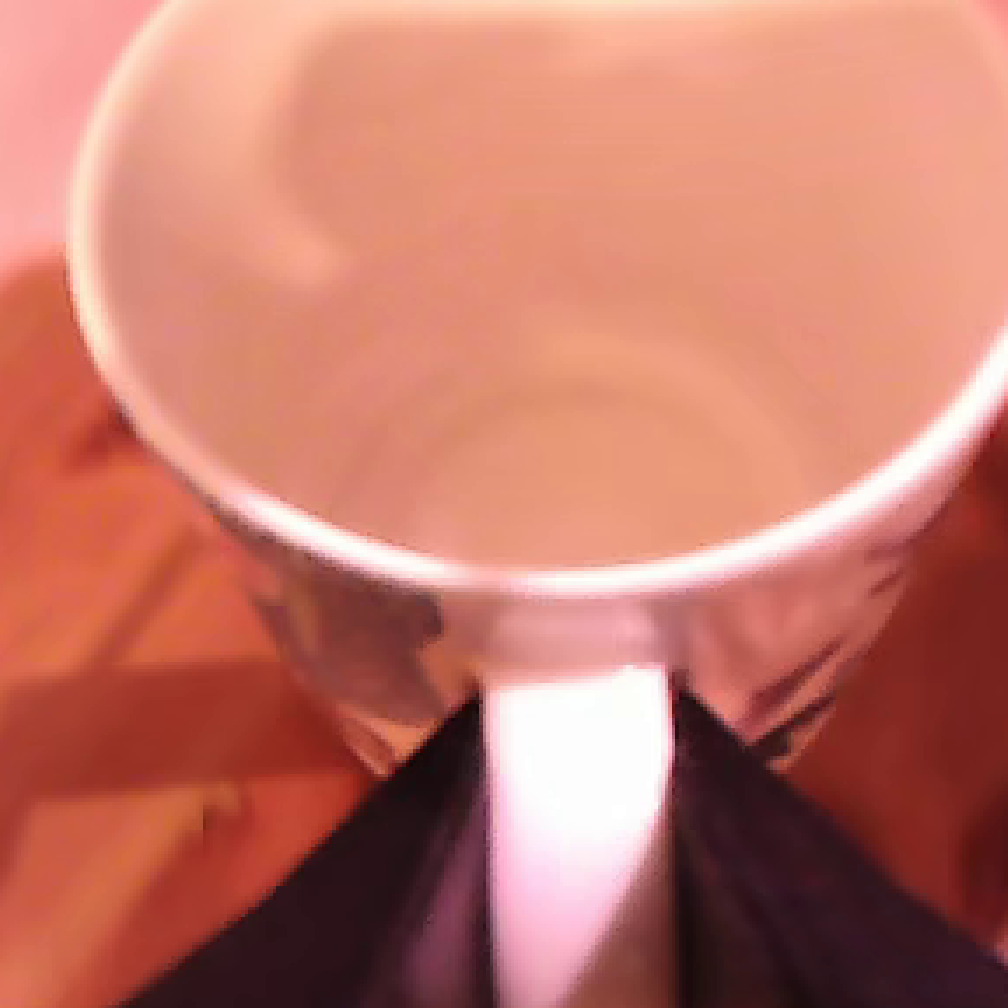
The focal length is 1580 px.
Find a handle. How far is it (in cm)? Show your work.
Position in the image: (575, 677)
Endpoints: (491, 866), (669, 862)
Size in pixels = √((669 − 491)² + (866 − 862)²) = 178 px
Real size ≈ 1.3 cm
Distance from the camera = focal length × real size ÷ size in pixels = 1580 × 1.3 ÷ 178 = 11.5 cm
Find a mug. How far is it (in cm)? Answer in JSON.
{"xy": [558, 204], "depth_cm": 18.6}
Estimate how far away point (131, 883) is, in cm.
19.5
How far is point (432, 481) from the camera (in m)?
0.205
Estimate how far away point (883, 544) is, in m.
0.127
